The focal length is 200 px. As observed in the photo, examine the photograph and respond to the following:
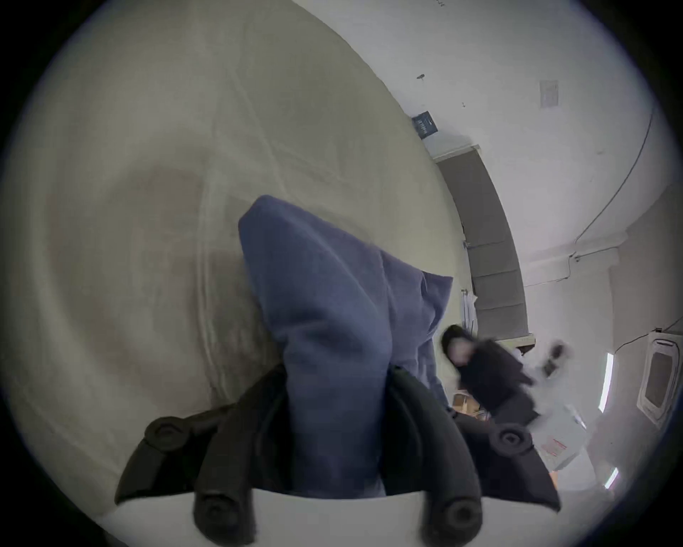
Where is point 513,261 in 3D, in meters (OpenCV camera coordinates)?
(0.840, -0.065, 0.759)

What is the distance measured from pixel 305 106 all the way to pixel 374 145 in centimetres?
14.2

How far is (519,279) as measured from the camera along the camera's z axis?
28.63 inches

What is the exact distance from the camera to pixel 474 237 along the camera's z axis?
2.927 feet

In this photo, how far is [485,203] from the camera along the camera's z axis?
87.9 cm

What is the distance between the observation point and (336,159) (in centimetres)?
16.1

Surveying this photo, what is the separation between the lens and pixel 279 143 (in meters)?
0.109

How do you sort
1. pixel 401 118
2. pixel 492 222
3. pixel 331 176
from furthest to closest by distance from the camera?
pixel 492 222, pixel 401 118, pixel 331 176

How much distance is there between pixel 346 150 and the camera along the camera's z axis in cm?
17.8

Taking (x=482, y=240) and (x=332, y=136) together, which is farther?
(x=482, y=240)

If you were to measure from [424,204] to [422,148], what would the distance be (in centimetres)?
54.9

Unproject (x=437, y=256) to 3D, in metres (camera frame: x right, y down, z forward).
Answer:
(0.208, -0.039, 0.410)

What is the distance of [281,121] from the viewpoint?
0.371 ft

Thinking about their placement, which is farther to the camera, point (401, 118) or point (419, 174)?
point (401, 118)

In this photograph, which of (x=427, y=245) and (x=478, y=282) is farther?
(x=478, y=282)

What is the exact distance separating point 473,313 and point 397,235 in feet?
2.588

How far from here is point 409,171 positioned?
1.241 feet

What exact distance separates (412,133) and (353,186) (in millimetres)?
711

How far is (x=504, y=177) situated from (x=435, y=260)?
1.656m

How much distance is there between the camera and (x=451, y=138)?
963 mm

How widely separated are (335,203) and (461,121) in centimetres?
129.0

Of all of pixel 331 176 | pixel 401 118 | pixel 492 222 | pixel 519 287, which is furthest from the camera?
pixel 492 222

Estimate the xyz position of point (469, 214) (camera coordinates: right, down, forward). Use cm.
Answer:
(69.1, -32.3, 92.4)
